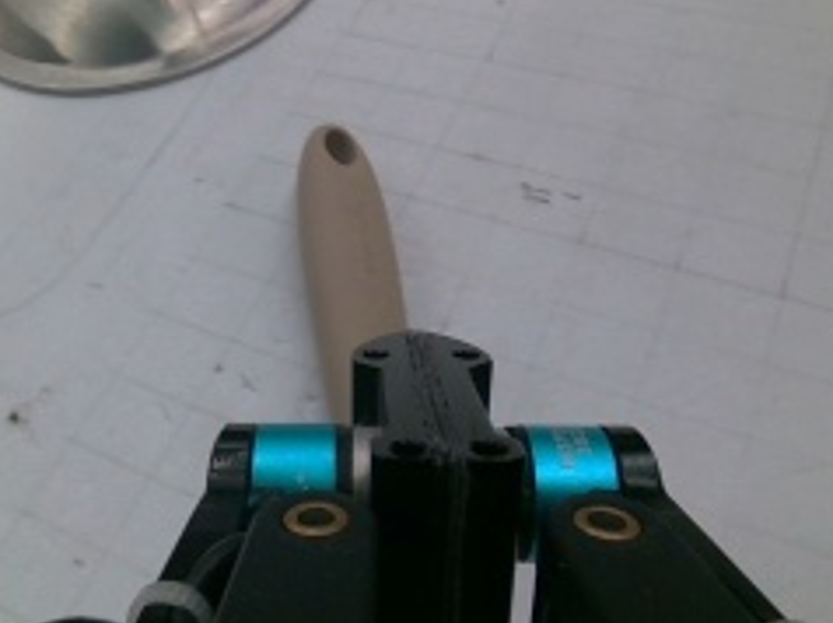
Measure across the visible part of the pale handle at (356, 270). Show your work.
Actual span ≈ 2.1 cm
Opposite edges: (309, 278), (396, 264)
Apparent span = √((396 - 309)² + (278 - 264)²) = 88 px
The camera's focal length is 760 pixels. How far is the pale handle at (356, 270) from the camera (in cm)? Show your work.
Depth = focal length × actual span / apparent span = 760 × 2.1 / 88 = 18.1 cm
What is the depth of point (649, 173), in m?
0.201
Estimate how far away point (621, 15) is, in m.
0.234
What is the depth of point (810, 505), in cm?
15.2
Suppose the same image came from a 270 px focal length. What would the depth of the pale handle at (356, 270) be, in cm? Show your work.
Depth = focal length × actual span / apparent span = 270 × 2.1 / 88 = 6.4 cm
